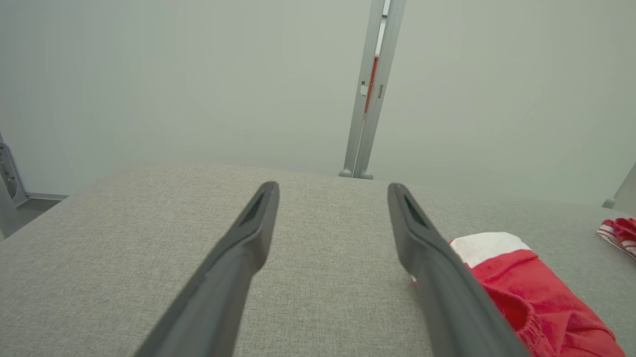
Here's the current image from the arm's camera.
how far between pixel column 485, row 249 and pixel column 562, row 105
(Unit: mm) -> 782 mm
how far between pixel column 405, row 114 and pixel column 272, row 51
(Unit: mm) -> 401 mm
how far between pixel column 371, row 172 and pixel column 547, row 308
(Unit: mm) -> 637 mm
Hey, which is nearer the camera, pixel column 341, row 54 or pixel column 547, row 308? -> pixel column 547, row 308
